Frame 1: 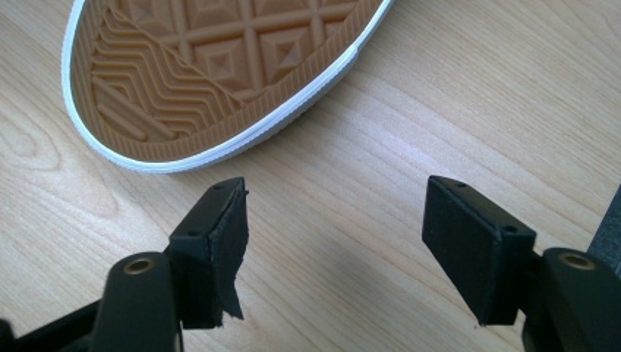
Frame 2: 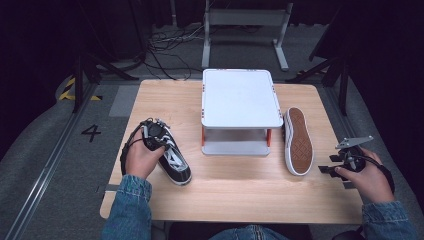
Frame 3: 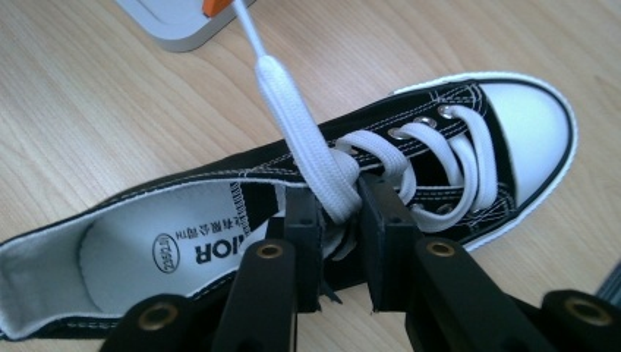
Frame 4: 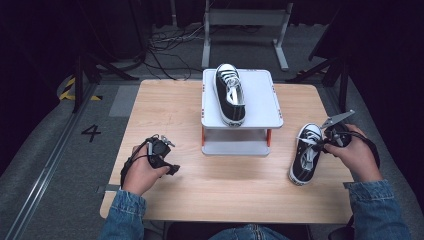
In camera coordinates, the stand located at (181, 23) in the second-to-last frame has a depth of 18.7 centimeters.
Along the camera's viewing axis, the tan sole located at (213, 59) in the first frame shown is 11.4 centimeters out.
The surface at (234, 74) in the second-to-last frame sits 19.5 centimeters from the camera.
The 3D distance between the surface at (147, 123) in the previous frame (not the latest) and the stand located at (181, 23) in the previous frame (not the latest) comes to 6.3 centimeters.
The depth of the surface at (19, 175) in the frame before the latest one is 17.6 centimeters.
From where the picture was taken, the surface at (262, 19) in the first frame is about 11.3 centimeters away.
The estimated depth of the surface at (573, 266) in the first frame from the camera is 6.2 centimeters.
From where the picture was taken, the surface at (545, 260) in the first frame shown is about 6.4 centimeters away.
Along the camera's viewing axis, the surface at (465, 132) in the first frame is 15.8 centimeters out.
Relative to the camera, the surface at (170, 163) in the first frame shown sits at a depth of 12.0 centimeters.
